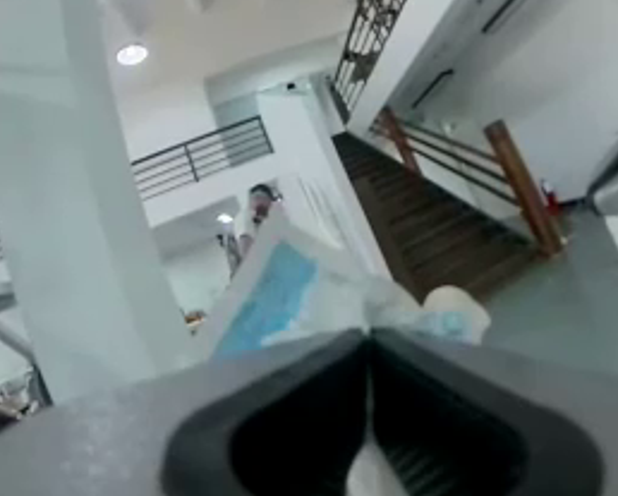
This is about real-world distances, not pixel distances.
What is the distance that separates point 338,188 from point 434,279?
1245 millimetres

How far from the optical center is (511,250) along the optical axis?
122.64 inches

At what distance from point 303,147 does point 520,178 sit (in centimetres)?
200.9

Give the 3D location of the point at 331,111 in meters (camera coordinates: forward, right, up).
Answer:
(6.891, 0.432, 2.733)

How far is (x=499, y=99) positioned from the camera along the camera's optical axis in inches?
164.06

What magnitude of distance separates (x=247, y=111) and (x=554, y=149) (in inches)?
216.77

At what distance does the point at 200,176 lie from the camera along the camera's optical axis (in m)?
6.18

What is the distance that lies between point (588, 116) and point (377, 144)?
346.2 cm

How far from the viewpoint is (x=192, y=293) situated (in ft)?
24.69

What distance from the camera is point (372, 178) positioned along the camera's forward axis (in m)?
4.72

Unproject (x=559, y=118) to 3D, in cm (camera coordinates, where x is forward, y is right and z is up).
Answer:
(343.7, 293.3, 140.1)

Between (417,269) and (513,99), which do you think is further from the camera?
(513,99)

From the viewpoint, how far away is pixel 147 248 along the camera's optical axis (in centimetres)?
78.9

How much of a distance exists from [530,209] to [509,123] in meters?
2.08

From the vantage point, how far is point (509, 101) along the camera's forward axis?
4038 mm

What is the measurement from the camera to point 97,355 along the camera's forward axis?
1.981ft

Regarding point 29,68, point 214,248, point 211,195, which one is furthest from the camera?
point 214,248

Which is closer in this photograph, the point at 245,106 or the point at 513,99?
the point at 513,99

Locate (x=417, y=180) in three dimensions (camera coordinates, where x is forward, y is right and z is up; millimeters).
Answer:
(4429, 1394, 831)

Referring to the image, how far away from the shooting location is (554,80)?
3195 millimetres

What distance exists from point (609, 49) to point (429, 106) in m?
3.51

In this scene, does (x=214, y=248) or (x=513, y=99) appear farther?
(x=214, y=248)

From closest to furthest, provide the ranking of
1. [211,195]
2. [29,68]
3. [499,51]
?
[29,68], [499,51], [211,195]
